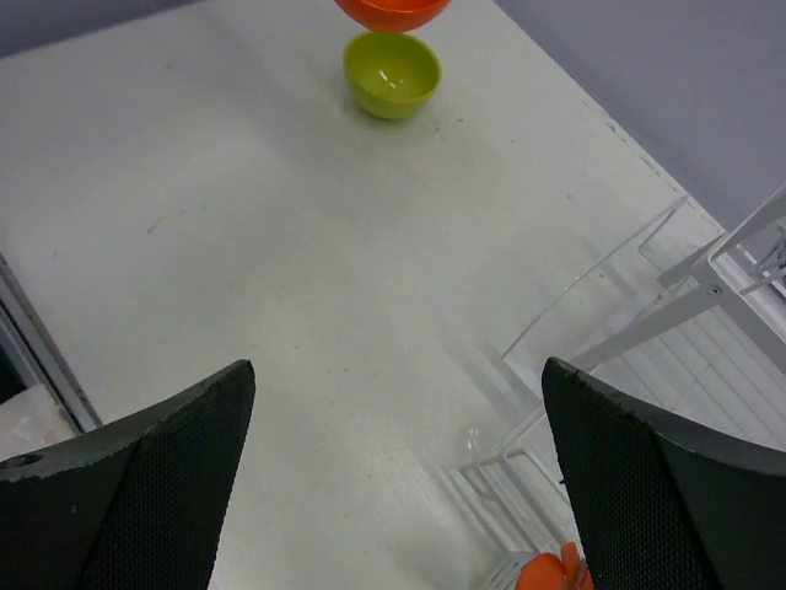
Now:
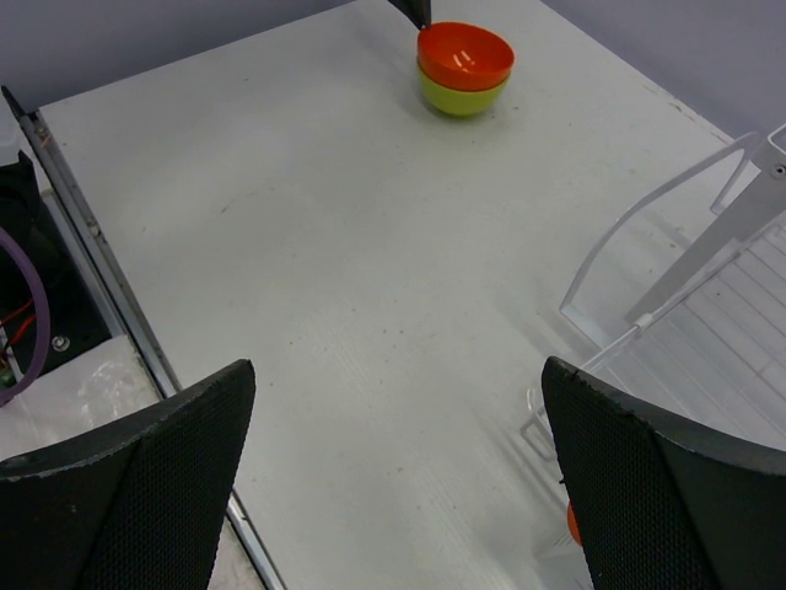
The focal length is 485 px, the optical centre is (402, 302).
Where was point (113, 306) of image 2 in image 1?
[24, 347]
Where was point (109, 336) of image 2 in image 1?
[24, 386]
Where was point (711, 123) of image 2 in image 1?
[641, 147]
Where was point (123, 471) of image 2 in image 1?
on the gripper
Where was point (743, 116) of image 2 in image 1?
[669, 143]
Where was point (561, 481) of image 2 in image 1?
[496, 516]
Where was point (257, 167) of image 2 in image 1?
[185, 179]
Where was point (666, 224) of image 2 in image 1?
[597, 253]
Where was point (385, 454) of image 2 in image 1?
[331, 500]
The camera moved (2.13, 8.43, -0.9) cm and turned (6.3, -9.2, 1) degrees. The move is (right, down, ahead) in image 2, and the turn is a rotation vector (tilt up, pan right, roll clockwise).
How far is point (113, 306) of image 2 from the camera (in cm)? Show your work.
Match in image 1: (24, 347)
Lens distortion: small
Corrected for the turn = (24, 347) rotated by (-6.3, 9.2, -1) degrees = (133, 400)
Shift in y = 400 - 306 = 94 px
Pixels from centre = 400 - 302 = 98 px
Depth = (focal length * move down - pixels from centre * move ahead) / shift = (485 * 8.43 - 98 * (-0.9)) / 94 = (4088.55 - (-88.2)) / 94 = 4176.75 / 94 = 44.4 cm
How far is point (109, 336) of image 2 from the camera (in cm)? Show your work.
Match in image 1: (24, 386)
Lens distortion: small
Corrected for the turn = (24, 386) rotated by (-6.3, 9.2, -1) degrees = (131, 436)
Shift in y = 436 - 336 = 100 px
Pixels from centre = 436 - 302 = 134 px
Depth = (focal length * move down - pixels from centre * move ahead) / shift = (485 * 8.43 - 134 * (-0.9)) / 100 = (4088.55 - (-120.6)) / 100 = 4209.15 / 100 = 42.1 cm
